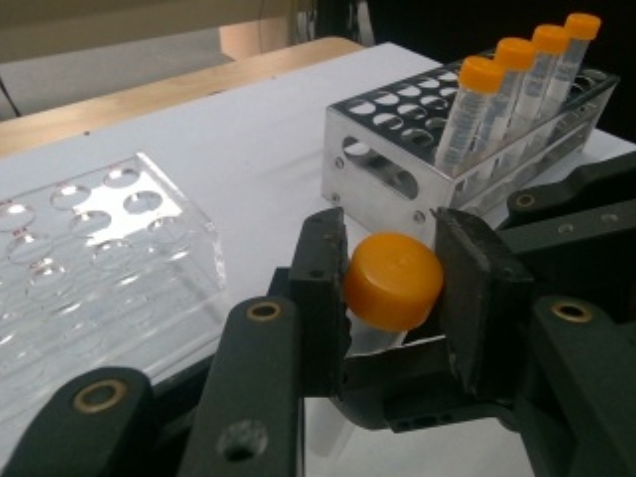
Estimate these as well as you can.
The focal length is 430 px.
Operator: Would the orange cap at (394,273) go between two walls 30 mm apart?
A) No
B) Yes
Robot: B
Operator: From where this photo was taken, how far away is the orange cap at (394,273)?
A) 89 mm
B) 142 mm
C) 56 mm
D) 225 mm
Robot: A
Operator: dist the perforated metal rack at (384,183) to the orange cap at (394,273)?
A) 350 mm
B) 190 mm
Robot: B
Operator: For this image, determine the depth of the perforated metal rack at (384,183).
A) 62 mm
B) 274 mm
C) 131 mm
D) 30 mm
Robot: B
